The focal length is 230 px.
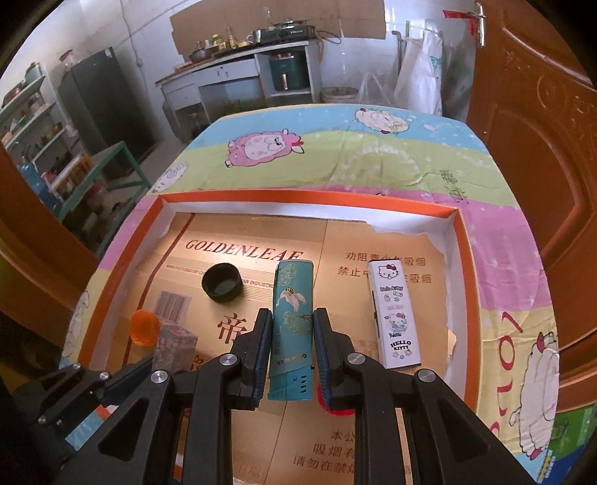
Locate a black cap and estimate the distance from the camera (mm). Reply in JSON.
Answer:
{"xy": [222, 282], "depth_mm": 170}

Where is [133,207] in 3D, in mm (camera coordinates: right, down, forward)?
(-1134, -336, 1308)

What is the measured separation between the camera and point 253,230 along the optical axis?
0.207 metres

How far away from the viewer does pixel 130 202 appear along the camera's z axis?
1.285m

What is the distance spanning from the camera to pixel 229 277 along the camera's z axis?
0.561ft

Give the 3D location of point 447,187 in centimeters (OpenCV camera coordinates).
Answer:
(17.3, -7.7, 21.0)

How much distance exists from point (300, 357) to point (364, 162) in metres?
0.229

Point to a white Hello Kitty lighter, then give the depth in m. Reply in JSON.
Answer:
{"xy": [394, 315], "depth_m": 0.133}

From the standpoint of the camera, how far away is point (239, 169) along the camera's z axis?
281 mm

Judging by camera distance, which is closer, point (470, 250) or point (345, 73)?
point (470, 250)

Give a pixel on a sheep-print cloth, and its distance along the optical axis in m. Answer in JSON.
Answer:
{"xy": [336, 157], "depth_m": 0.262}

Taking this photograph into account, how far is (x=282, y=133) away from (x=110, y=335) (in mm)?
354

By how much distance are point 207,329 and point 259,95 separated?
74.39 inches

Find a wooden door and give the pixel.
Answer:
(541,131)

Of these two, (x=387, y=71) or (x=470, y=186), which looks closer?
(x=470, y=186)

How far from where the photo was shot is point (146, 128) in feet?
6.474

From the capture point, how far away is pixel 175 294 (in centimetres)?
17.8

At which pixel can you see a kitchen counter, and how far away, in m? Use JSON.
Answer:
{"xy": [239, 63], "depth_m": 1.065}

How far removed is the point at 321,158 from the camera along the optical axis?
0.264 meters

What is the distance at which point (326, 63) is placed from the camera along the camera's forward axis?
1.279 m

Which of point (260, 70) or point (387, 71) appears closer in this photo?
point (260, 70)

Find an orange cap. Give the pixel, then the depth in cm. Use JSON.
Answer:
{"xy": [144, 327], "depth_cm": 15.1}

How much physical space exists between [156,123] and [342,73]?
2106 millimetres
